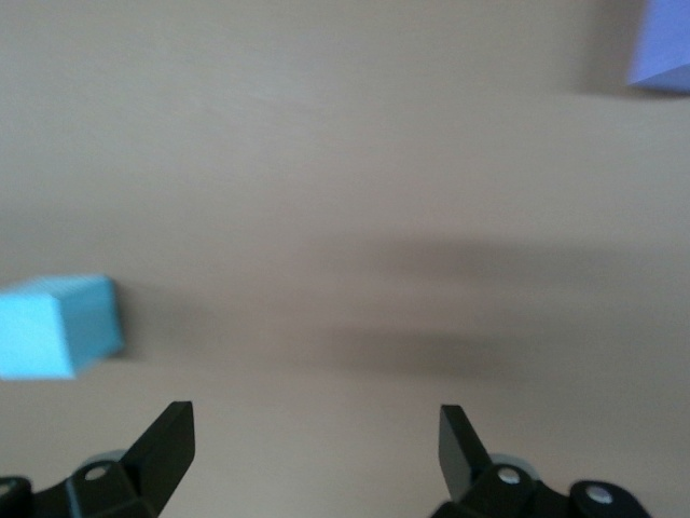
What is the forward (approach-axis) distance from the jaw tips to the blue block at pixel column 58, row 321, in cm? Just the number.

12.8

How far is the blue block at pixel column 58, row 321 displaced sideways from the gripper fingers, in cm?

left by 19.0

In the wrist camera's image, what's the vertical gap between the blue block at pixel column 58, row 321 and the gripper's pointing direction, in cm?

up by 0.3

